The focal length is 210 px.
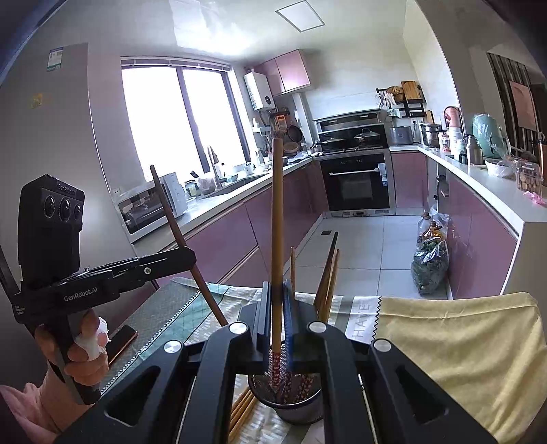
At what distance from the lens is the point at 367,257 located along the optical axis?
1.657m

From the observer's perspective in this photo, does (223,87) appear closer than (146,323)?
No

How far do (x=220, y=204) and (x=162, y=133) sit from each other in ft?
3.239

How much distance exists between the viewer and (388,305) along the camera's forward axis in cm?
31.5

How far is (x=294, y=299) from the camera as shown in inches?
3.96

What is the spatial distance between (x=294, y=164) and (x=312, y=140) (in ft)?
3.064

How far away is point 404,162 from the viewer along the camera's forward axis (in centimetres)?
181.6

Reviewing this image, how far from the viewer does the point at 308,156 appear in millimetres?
2283

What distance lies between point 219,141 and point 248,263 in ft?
4.838

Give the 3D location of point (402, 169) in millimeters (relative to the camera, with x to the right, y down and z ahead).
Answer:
(1366, -720, 1863)

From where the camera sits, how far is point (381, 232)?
1.937 m

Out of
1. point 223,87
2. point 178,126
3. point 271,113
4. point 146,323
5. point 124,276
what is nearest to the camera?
point 124,276

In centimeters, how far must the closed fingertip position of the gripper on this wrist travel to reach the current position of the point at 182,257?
7.7

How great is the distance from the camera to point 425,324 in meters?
0.255

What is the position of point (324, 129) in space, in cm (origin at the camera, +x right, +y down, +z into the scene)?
(65.7, -141.4, 247.7)

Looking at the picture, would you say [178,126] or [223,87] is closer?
[178,126]

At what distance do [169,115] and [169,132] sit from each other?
0.169m

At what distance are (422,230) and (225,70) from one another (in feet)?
8.738

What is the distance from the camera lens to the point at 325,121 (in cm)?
241.3

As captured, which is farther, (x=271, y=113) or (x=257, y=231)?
(x=271, y=113)

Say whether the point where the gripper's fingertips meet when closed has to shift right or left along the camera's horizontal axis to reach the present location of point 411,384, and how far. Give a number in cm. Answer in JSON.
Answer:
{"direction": "right", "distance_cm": 4.4}

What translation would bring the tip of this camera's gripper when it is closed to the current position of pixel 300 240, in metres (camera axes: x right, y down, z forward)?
(0.249, 0.006, 1.910)

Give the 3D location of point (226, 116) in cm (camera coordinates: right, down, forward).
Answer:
(-56.1, -140.5, 213.6)

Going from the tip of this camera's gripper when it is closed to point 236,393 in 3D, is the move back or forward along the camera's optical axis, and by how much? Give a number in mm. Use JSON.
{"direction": "forward", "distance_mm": 120}

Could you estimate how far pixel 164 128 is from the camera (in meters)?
1.428

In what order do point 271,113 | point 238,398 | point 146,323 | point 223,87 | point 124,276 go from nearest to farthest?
point 124,276
point 238,398
point 146,323
point 223,87
point 271,113

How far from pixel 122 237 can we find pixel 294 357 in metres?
0.739
